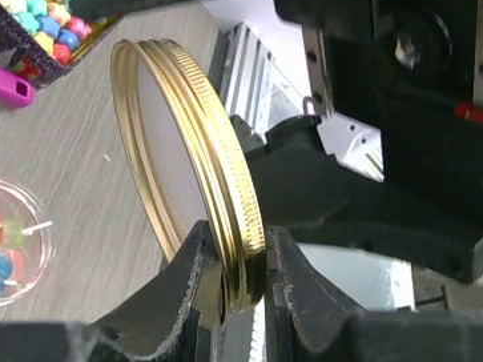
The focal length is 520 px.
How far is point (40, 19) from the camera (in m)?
0.480
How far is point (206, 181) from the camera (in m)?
0.112
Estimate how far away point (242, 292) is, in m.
0.123
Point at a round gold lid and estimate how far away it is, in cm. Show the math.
Pixel: (161, 80)
Opposite edges: (141, 42), (243, 309)
Apparent size = sqrt((243 - 141)^2 + (309 - 42)^2) = 286 px
Real size ≈ 6.9 cm
Depth = focal length * real size / apparent size = 520 * 6.9 / 286 = 12.5 cm
